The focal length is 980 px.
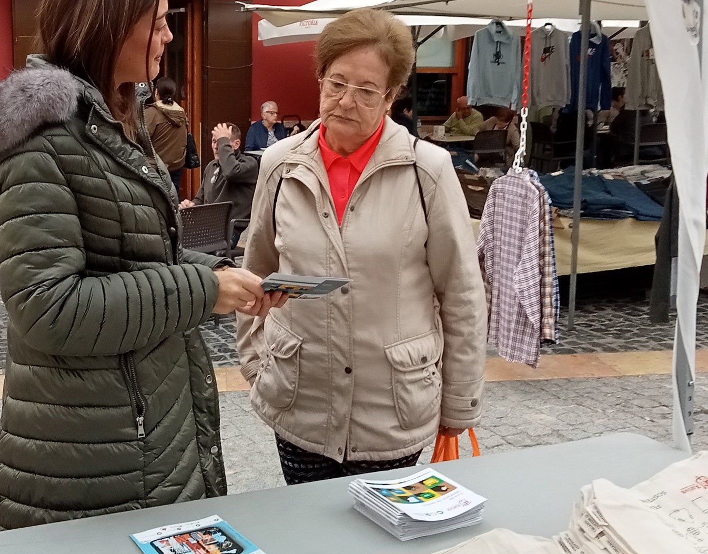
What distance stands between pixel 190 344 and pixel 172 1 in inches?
488

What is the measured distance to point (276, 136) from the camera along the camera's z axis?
11823 millimetres

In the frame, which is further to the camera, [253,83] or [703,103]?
[253,83]

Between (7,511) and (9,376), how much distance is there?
293 millimetres

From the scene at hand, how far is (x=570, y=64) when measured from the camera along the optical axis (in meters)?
11.4

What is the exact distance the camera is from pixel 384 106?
2.66 meters

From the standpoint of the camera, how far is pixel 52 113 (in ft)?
5.87

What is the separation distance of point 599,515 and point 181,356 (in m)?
0.89

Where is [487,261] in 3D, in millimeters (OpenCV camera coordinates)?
(799, -95, 5978)

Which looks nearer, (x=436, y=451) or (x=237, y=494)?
(x=237, y=494)

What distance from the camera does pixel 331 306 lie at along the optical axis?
2.59m

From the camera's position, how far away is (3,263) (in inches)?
69.7

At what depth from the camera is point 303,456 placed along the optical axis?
2701 millimetres

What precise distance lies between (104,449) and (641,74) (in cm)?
1063

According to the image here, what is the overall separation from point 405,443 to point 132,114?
3.74ft

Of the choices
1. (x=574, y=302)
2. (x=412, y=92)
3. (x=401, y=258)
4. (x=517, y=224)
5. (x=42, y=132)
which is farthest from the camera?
(x=412, y=92)

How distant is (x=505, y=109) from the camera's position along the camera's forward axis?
53.3ft

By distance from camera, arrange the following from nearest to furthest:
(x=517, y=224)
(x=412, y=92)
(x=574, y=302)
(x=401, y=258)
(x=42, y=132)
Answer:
(x=42, y=132) → (x=401, y=258) → (x=517, y=224) → (x=574, y=302) → (x=412, y=92)

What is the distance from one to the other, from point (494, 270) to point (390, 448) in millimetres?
3469

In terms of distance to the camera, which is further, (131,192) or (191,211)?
(191,211)

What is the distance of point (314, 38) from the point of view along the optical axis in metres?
11.5

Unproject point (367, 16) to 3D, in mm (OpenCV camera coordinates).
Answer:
(36, -690, 2600)

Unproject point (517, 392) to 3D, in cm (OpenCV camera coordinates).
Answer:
(100, 71, 614)
